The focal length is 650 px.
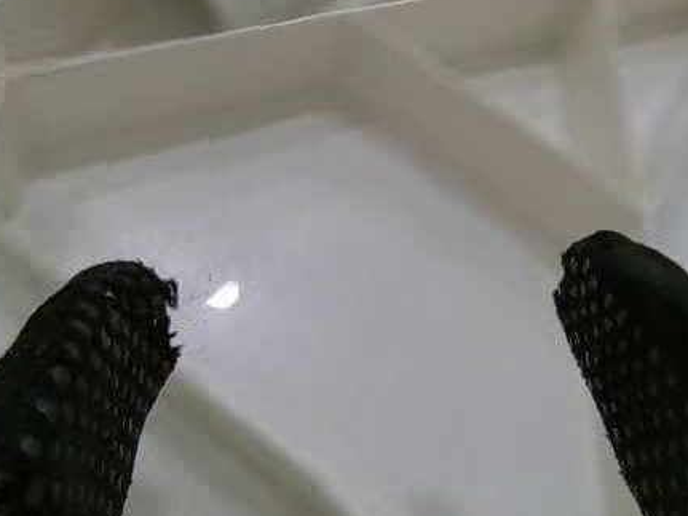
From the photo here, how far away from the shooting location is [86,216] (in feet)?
0.511

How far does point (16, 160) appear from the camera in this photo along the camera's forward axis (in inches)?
5.94

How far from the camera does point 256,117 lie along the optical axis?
0.181 meters

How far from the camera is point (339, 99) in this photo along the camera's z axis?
19.1 cm

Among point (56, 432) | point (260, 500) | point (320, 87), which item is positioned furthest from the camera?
point (320, 87)

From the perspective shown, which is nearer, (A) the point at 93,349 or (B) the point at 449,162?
(A) the point at 93,349

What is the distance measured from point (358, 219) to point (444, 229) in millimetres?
25

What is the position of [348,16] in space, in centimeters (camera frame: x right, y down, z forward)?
(0.1, -6.5, 17.4)

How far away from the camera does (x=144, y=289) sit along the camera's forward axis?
0.294 feet

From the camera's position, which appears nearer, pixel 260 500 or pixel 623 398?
pixel 623 398

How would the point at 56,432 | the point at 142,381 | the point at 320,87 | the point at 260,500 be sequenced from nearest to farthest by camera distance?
1. the point at 56,432
2. the point at 142,381
3. the point at 260,500
4. the point at 320,87

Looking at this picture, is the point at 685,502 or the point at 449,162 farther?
the point at 449,162

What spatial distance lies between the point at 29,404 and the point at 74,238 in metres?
0.099

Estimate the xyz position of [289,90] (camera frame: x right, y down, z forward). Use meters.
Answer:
(-0.016, -0.048, 0.183)

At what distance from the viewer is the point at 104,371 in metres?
0.075

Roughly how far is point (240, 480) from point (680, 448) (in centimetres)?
9.2

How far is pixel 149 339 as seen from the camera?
3.48 inches

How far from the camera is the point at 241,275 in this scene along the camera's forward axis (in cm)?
16.2

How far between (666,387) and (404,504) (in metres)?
0.083

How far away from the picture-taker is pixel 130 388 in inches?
3.20

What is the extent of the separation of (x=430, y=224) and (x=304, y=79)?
5.5 centimetres

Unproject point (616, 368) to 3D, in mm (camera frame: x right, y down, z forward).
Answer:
(34, 14, 83)
